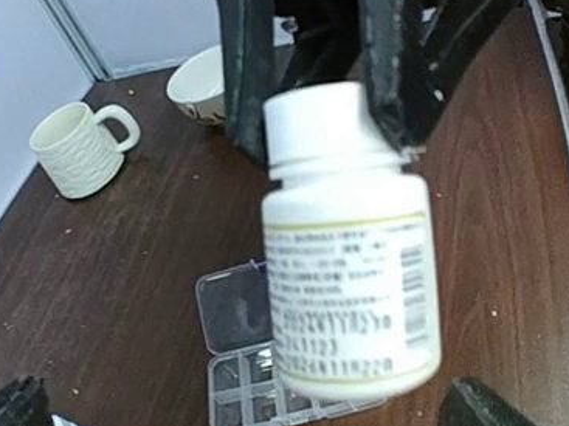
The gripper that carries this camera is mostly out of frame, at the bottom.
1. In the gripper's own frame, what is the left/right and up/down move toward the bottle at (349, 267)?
right: 0.017 meters, up: 0.032 meters
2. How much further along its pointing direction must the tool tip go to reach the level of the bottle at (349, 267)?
0.007 meters
